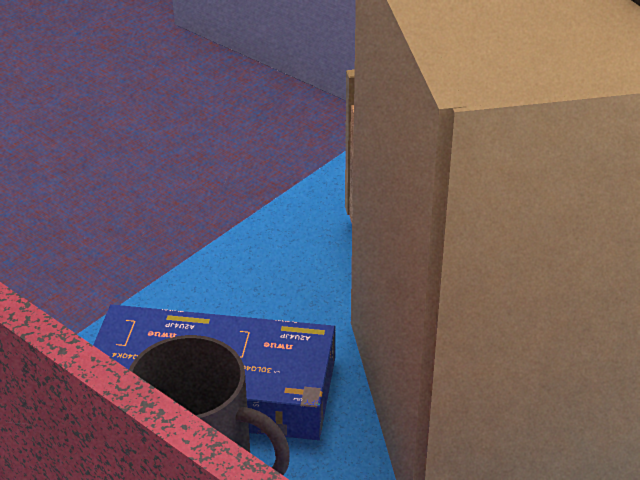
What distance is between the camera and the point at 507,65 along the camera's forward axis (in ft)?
2.032

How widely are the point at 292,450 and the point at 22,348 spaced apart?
315mm

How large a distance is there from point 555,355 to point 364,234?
192mm

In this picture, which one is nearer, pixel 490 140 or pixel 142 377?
pixel 490 140

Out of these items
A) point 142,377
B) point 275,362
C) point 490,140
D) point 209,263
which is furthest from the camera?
point 209,263

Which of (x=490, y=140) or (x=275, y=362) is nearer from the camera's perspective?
(x=490, y=140)

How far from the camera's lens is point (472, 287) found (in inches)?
26.08

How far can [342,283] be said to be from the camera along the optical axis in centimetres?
100.3

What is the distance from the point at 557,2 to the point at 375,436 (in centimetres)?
36.0

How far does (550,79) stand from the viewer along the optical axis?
608 mm

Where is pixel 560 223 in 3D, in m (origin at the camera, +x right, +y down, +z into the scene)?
(0.135, -0.009, 0.643)

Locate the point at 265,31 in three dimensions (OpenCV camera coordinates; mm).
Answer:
(-117, -446, 2449)

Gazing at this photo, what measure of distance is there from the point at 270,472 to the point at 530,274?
22.4 centimetres

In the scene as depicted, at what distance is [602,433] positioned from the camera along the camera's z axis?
0.768 meters

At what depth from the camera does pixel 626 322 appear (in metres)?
0.704

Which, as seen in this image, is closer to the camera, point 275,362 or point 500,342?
point 500,342

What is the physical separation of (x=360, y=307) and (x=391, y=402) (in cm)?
10.9

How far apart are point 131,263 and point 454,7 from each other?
4.555 feet

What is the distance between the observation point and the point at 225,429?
0.767 m

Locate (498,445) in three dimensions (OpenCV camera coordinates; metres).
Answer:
(0.118, 0.136, 0.757)

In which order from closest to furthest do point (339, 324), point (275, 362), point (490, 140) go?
point (490, 140)
point (275, 362)
point (339, 324)

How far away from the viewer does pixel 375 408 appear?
0.888m

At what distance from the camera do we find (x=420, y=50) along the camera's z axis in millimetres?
631
